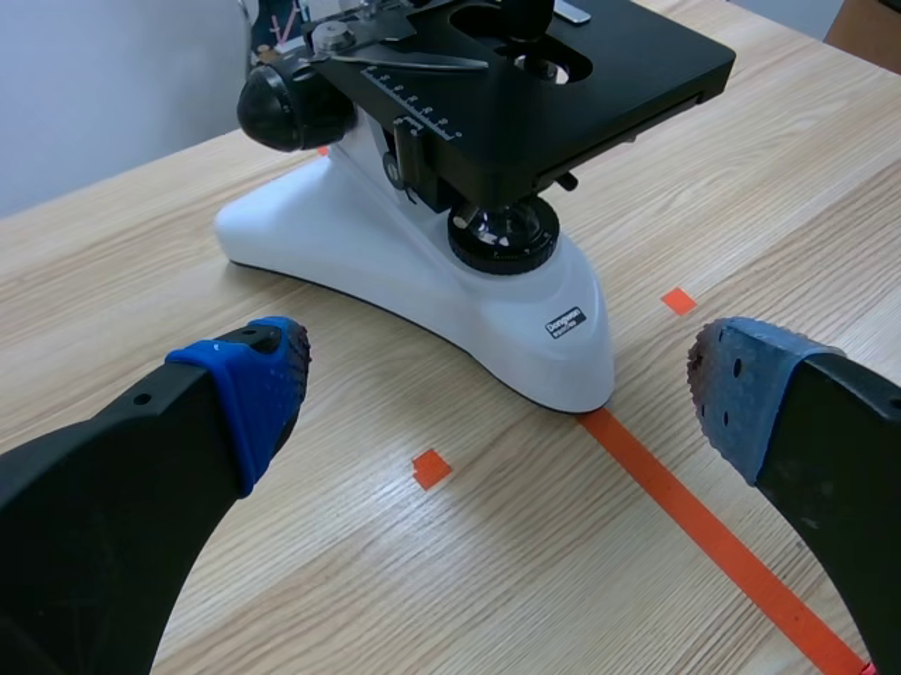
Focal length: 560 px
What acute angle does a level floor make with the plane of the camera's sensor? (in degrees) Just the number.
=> 37
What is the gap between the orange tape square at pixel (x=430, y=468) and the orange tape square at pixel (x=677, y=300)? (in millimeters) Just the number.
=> 197
